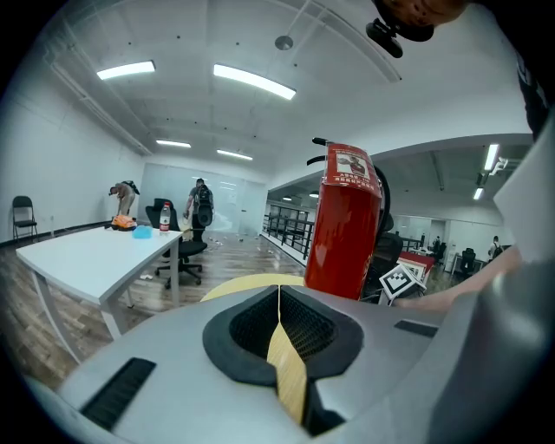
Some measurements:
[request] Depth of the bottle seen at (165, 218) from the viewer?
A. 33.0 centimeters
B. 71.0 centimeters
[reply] B.
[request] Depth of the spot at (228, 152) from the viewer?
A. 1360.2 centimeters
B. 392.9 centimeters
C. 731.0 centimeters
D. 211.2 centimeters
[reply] B.
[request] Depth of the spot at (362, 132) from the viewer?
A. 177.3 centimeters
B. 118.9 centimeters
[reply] A.
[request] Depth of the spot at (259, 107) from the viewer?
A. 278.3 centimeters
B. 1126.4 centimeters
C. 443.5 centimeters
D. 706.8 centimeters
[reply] A.
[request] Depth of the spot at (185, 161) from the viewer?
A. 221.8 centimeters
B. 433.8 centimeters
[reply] B.
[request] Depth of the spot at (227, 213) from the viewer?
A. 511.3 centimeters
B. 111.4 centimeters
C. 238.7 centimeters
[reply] A.
